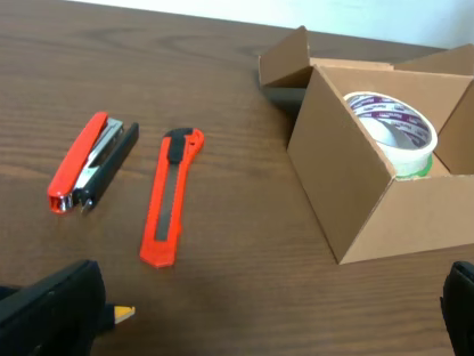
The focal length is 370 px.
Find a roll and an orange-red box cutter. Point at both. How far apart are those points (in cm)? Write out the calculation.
Roll: pixel (400, 128), depth ≈ 33.8 cm
Orange-red box cutter: pixel (182, 140), depth ≈ 34.1 cm
Gap across the image ≈ 20.0 cm
Depth gap = 34.1 − 33.8 = 0.3 cm
Straight-line distance = √(gap across the image² + depth gap²) = √(20.0² + 0.3²) = 20.0 cm
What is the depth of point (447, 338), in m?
0.260
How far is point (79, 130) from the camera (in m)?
0.331
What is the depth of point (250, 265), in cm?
26.8
